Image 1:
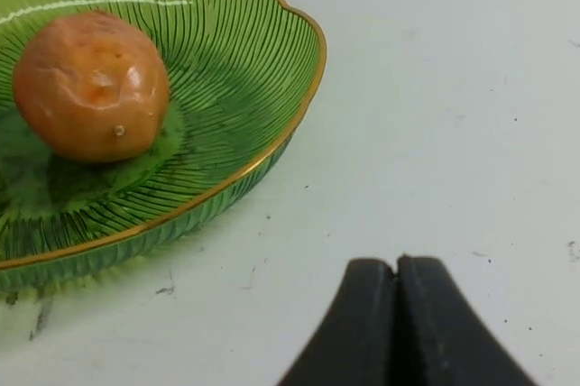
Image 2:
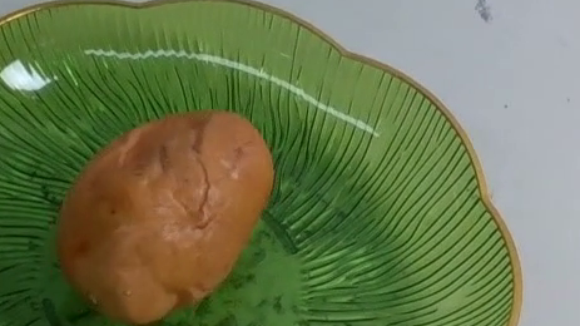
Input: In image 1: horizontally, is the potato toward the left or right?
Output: left
